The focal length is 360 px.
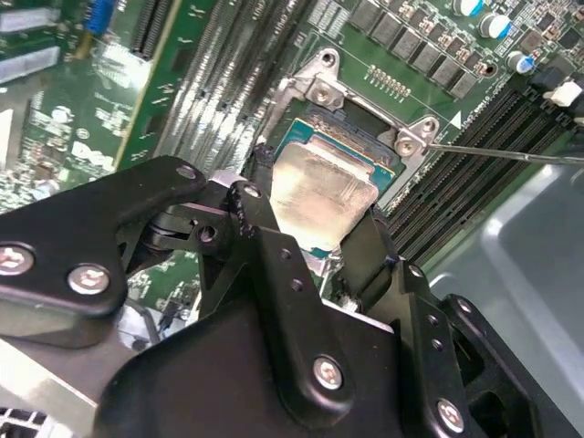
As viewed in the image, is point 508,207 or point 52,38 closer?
point 52,38

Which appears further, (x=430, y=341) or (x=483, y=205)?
(x=483, y=205)

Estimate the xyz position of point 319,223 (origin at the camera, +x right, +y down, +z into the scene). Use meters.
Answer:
(0.012, 0.002, 0.151)

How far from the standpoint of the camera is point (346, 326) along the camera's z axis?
8.5 centimetres

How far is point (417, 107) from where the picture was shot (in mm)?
162

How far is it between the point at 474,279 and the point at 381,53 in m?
0.122

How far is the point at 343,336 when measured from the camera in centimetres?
8.2

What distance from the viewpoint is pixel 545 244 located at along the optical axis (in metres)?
0.165

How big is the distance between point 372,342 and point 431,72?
119 mm

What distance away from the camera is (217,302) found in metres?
0.095

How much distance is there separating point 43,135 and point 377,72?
0.522 ft

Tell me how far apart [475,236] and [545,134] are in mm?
61

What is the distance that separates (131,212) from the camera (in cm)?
8.0

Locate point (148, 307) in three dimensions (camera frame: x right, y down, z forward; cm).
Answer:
(-9.5, 6.0, 24.1)

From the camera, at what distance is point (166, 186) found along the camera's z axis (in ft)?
0.307

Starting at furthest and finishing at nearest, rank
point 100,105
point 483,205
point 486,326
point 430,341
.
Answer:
point 483,205 → point 100,105 → point 486,326 → point 430,341

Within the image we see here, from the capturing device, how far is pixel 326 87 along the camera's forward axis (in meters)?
0.152
